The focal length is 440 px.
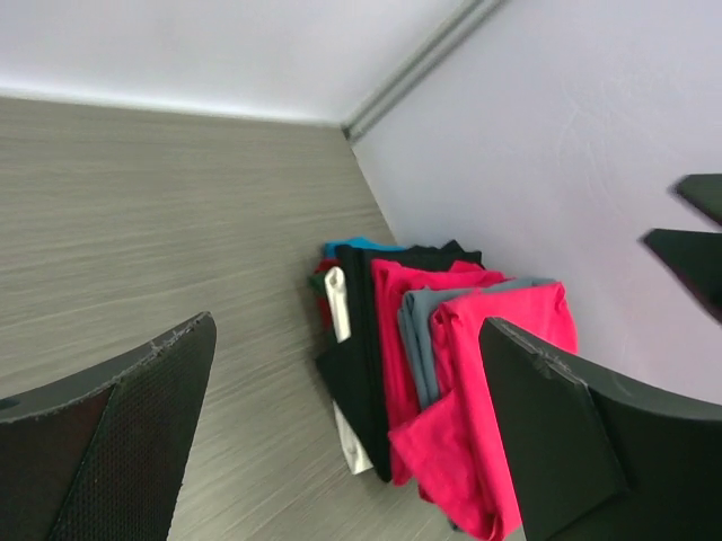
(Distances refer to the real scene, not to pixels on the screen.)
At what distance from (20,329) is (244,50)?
1.104 feet

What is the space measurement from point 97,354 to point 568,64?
566mm

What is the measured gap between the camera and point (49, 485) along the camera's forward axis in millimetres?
67

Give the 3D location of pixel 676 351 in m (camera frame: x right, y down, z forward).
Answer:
(0.358, 0.089, 0.499)

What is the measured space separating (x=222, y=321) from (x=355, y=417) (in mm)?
154

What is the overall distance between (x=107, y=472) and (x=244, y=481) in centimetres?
31.3

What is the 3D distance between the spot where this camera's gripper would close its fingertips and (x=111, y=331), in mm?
275

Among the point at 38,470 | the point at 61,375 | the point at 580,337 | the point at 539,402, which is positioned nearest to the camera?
the point at 38,470

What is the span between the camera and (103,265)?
1.181 ft

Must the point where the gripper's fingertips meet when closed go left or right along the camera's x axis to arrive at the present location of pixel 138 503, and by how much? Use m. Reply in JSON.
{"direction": "left", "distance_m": 0.045}

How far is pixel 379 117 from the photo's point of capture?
0.693 metres

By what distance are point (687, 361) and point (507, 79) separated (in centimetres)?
39.8

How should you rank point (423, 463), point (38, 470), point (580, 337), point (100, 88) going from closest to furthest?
1. point (38, 470)
2. point (423, 463)
3. point (100, 88)
4. point (580, 337)

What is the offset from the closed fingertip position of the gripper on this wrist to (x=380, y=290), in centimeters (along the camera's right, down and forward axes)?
(2.1, -0.2, 27.9)

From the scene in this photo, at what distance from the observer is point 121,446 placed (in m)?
0.088

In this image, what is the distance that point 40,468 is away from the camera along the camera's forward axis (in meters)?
0.065

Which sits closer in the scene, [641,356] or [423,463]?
[423,463]

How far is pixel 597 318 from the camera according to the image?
547 mm

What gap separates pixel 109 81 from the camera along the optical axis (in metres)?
0.419

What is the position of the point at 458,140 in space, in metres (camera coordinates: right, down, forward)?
(0.136, -0.187, 0.621)

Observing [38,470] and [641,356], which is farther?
[641,356]

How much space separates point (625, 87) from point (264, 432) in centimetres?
52.0

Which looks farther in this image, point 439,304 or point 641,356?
point 641,356

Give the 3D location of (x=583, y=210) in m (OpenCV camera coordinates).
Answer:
(0.269, -0.076, 0.534)

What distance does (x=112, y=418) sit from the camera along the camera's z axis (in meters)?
0.084

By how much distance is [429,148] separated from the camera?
653mm

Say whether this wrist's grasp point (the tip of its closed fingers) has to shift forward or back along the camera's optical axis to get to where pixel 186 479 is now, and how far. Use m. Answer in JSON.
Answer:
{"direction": "forward", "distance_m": 0.185}
